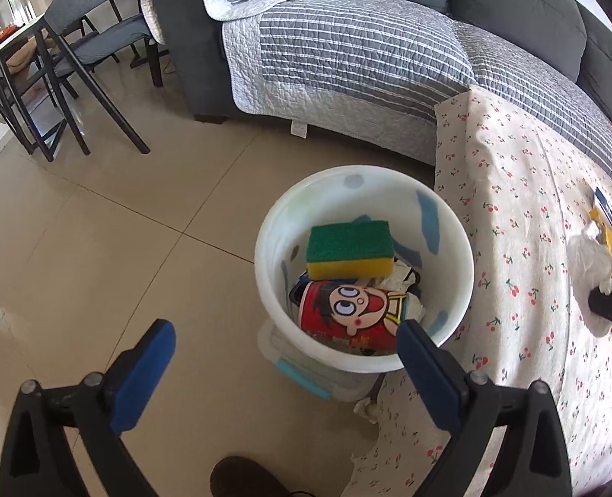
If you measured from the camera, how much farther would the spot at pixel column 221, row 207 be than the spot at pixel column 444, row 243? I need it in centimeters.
Approximately 38.0 centimetres.

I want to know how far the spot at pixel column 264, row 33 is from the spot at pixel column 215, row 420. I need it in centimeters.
Best guess: 78.5 centimetres.

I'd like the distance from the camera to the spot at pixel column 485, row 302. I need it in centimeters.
Roughly 18.3 centimetres from the viewpoint.

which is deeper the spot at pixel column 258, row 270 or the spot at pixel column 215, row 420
The spot at pixel column 215, row 420 is further away.

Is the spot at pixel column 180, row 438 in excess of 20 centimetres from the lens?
Yes

